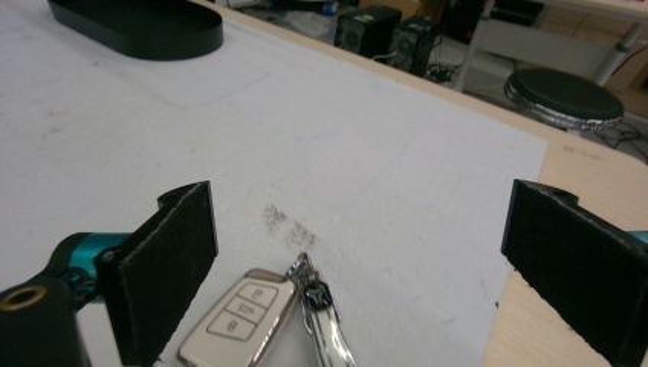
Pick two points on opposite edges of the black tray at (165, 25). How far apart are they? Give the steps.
Physical span ≈ 20.8 cm
Edge pixels: (75, 29), (222, 29)
Span in pixels = 222 - 75 = 147 px
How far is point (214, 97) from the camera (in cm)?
37.4
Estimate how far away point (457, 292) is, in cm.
21.6
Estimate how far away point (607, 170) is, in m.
0.369
